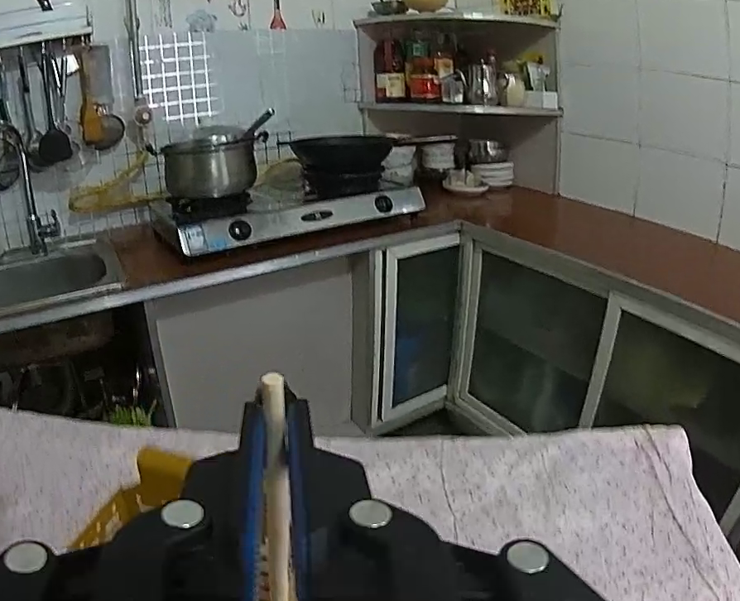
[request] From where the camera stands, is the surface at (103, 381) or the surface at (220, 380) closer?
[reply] the surface at (220, 380)
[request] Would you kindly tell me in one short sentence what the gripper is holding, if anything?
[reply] The gripper is holding a thin, light-coloured wooden stick upright between its jaws.
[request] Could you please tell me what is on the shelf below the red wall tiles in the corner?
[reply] The wall tiles in the corner are actually white, and the shelves there hold bottles, jars and metal containers.
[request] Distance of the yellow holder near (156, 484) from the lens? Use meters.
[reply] around 0.33 meters
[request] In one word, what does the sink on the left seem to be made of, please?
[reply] Metal
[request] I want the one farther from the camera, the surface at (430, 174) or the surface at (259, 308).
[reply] the surface at (430, 174)
